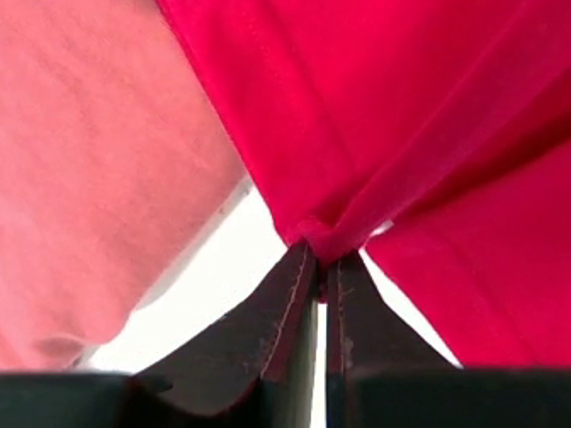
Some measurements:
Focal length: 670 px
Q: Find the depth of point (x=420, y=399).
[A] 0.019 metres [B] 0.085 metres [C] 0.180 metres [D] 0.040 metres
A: D
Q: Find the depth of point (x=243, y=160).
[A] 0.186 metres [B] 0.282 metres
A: A
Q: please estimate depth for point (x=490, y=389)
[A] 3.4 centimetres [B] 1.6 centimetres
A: A
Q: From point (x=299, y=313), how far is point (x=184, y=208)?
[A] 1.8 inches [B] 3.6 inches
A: B
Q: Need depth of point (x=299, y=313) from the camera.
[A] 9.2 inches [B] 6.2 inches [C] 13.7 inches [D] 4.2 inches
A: D
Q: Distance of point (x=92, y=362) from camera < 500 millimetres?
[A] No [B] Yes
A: B
